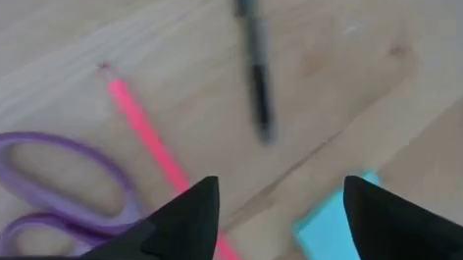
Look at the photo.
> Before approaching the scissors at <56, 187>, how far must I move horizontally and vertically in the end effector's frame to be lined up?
121 mm left and 31 mm down
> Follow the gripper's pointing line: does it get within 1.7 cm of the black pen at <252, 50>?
no
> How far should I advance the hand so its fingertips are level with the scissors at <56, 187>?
about 58 mm
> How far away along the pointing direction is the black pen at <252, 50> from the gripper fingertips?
about 121 mm
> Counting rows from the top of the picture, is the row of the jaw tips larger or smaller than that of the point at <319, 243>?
smaller
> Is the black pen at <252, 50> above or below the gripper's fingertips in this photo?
above
